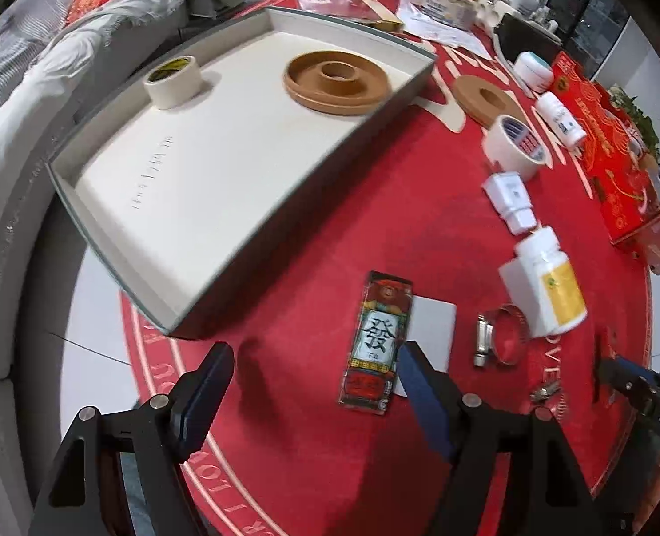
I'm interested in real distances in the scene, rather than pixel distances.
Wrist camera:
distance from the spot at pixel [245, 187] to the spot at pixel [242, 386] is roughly 110 mm
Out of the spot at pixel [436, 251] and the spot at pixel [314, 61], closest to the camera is the spot at pixel [436, 251].
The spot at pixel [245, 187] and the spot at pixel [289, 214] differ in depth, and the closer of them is the spot at pixel [289, 214].
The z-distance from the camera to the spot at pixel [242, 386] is 120 mm.
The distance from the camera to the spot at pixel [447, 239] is 154 mm.
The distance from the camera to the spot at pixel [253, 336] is 128 mm.
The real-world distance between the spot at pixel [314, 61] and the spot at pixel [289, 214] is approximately 163 mm.
